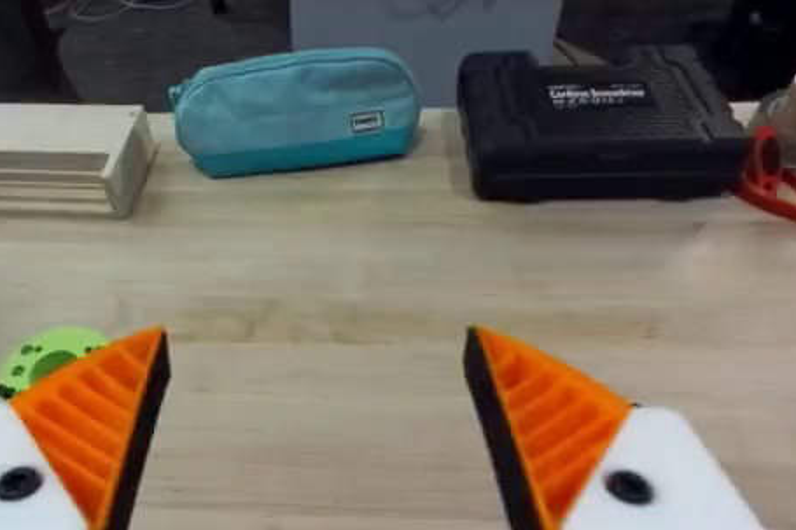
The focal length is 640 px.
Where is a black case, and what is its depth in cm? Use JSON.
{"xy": [583, 132], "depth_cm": 54.9}
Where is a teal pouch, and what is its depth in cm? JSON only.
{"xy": [314, 107], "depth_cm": 60.2}
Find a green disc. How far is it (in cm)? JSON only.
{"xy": [58, 347], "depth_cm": 48.9}
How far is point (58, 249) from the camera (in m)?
0.585
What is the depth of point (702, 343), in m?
0.478
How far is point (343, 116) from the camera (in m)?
0.609
